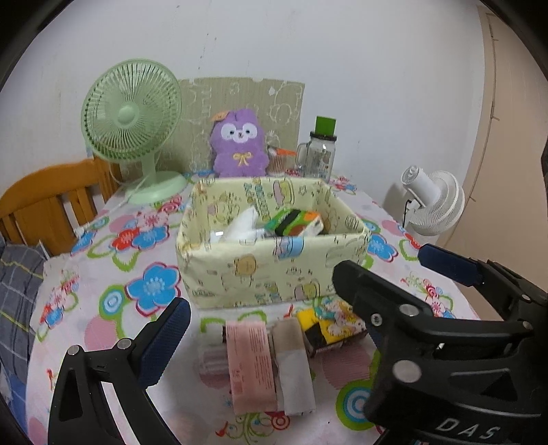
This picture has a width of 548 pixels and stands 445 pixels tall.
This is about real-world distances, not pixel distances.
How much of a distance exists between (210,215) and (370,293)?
27.4 centimetres

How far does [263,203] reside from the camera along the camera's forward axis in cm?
31.4

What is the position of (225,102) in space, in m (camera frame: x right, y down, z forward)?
(-0.139, -0.372, 0.474)

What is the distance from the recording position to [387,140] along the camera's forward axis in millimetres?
651

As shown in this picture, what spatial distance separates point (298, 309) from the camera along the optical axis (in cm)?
23.9

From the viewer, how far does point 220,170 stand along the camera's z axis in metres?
0.471

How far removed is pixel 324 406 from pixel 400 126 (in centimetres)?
87.1

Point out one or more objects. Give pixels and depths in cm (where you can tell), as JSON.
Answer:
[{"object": "green-orange striped pack", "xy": [295, 223], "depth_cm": 27.9}, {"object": "wooden chair", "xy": [51, 205]}, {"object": "purple plush", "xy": [240, 144], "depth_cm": 45.6}, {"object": "green lid", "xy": [325, 126], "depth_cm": 46.0}, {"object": "white cloth", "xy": [241, 224], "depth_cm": 24.2}, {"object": "pale yellow fabric box", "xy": [260, 277], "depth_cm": 19.6}]

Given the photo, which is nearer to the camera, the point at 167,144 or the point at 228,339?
the point at 228,339

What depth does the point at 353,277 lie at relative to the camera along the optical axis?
0.289 ft

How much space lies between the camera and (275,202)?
0.317 m

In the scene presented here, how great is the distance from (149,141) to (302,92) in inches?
17.31

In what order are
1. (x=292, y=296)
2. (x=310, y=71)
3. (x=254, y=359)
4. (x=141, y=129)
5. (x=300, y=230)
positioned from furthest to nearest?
(x=310, y=71) > (x=141, y=129) > (x=300, y=230) > (x=292, y=296) > (x=254, y=359)

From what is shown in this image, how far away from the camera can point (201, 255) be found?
0.537 feet

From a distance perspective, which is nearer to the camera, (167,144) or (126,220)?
(126,220)

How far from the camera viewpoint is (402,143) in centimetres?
67.0

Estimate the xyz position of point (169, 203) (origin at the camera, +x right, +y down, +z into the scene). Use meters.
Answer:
(-0.235, -0.078, 0.415)

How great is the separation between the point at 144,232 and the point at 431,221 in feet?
2.782
